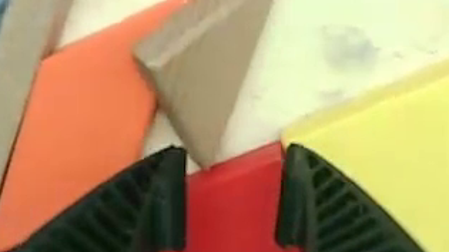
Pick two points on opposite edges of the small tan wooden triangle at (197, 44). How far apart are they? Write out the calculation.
True span ≈ 2.0 cm
Endpoints: (156, 30), (250, 63)
Span in pixels = √((250 - 156)² + (63 - 30)²) = 100 px
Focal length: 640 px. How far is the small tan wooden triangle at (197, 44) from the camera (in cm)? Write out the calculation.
Distance from the camera = focal length × true span / span in pixels = 640 × 2.0 / 100 = 12.8 cm
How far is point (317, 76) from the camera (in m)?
0.13
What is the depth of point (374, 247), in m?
0.10
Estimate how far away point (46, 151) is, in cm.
13.5
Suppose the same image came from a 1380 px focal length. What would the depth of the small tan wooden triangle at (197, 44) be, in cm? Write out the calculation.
Distance from the camera = focal length × true span / span in pixels = 1380 × 2.0 / 100 = 27.6 cm
